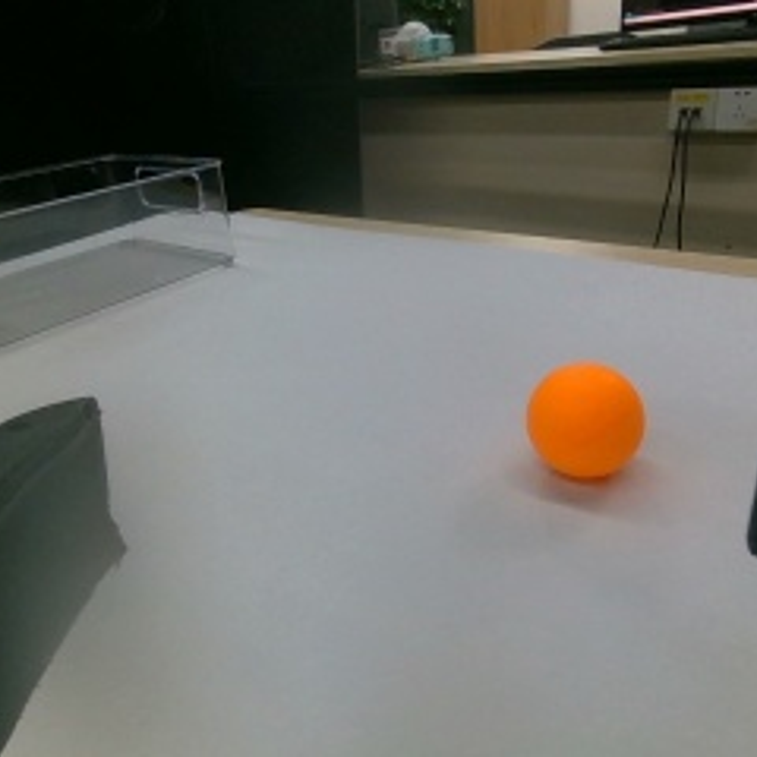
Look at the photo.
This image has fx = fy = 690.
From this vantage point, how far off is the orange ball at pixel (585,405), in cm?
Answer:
22.3 centimetres.
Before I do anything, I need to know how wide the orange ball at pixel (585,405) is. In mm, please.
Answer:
37 millimetres.
